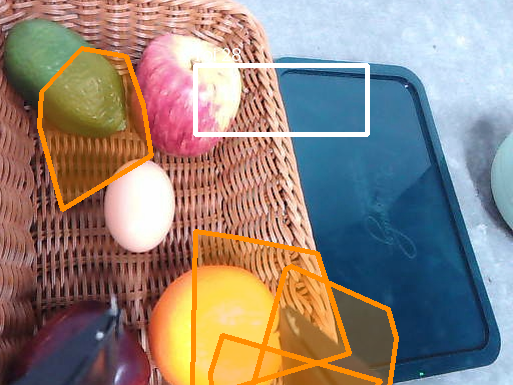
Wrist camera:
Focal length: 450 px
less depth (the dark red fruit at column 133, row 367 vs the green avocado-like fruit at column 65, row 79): The dark red fruit
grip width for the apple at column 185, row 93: 6.9 cm
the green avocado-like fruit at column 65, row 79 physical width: 5.3 cm
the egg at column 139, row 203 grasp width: 4.2 cm
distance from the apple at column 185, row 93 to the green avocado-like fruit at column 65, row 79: 7.1 cm
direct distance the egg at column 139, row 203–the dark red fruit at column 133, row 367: 9.3 cm
